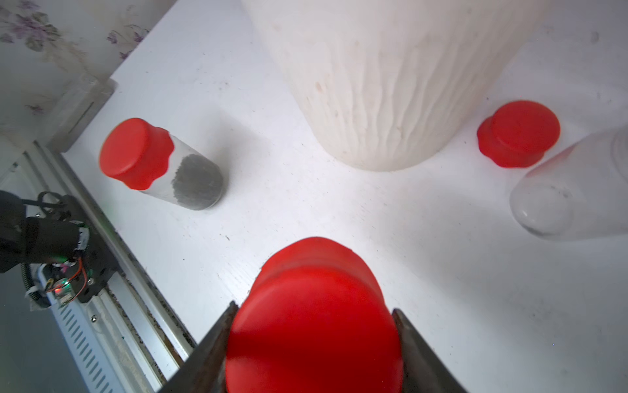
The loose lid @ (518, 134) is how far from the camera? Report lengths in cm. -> That's 24.2 cm.
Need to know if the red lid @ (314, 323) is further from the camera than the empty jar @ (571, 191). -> no
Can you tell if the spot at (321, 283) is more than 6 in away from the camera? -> no
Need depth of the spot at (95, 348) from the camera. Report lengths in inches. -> That's 12.4 in.
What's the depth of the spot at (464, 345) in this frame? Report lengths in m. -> It's roughly 0.224 m from the lens.
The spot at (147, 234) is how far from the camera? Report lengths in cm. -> I'd estimate 35.3 cm.
